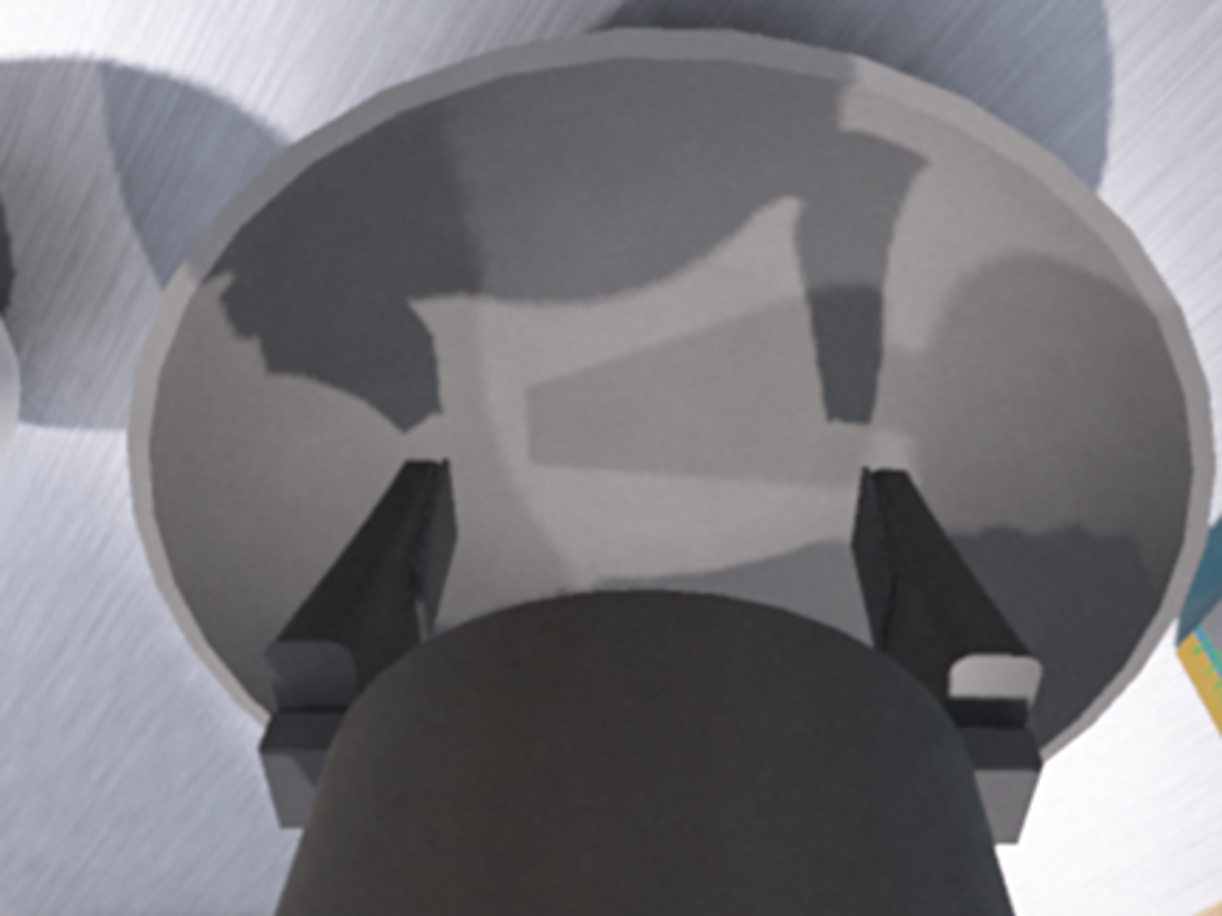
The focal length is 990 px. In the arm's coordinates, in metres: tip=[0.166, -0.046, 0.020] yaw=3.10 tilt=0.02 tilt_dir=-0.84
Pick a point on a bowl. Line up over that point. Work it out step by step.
Bowl: pixel (675, 355)
Going straight down, the gripper lands at: (656, 444)
Error right in the picture ≈ 0.003 m
Error up in the picture ≈ 0.019 m
Picture right, in the arm's axes = (cos(yaw), sin(yaw)) = (cos(3.10), sin(3.10)) = (-0.999, 0.042)
Picture up, in the arm's axes = (-sin(yaw), cos(yaw)) = (-0.042, -0.999)
Move = error right × picture right + error up × picture up = 0.003 × (-0.999, 0.042) + 0.019 × (-0.042, -0.999) = (-0.004, -0.019) m
New position = tip + move = (0.166, -0.046) + (-0.004, -0.019) = (0.162, -0.065) m
Length of the move = √((-0.004)² + (-0.019)²) = 0.019 m
Already lined up (within 0.02 m)? 0.019 < 0.02, so yes
